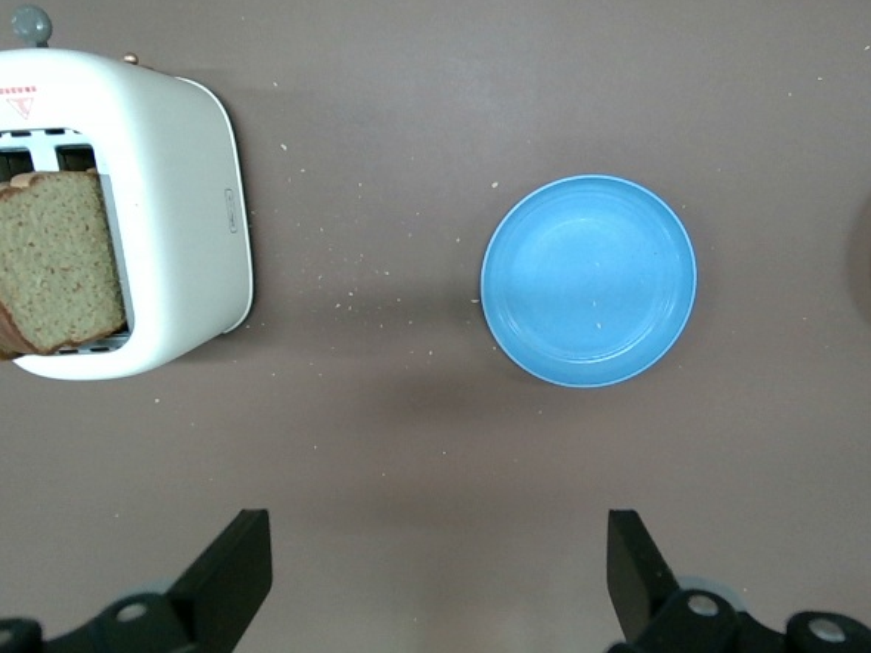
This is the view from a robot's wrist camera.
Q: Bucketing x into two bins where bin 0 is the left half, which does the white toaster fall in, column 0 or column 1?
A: column 0
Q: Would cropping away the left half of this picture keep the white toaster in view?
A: no
